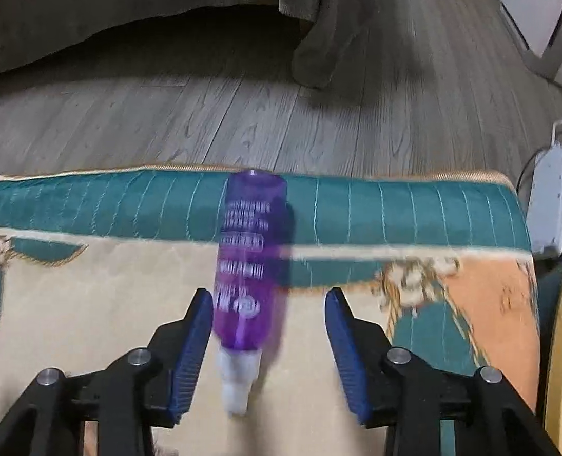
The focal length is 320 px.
<question>Point 508,116 vs point 484,375: is the first one farther from the camera? Reply YES or NO.</question>
<answer>YES.</answer>
<question>Depth check: which is nearer the camera, point 381,82 or point 311,11? Tell me briefly.</question>
<answer>Point 311,11 is closest.</answer>
<question>I'd like the distance from the camera to point 330,224. I need it in millimeters. Tell me briefly.</question>
<answer>It's about 175 millimetres away.</answer>
<question>Say the depth of point 386,53. I need it in millimeters. Tell me briefly.</question>
<answer>Estimated at 586 millimetres.</answer>
<question>In three-dimensional space, how far apart are point 330,224 and point 508,116 in millimeters? Tell me briefly.</question>
<answer>That's roughly 599 millimetres.</answer>
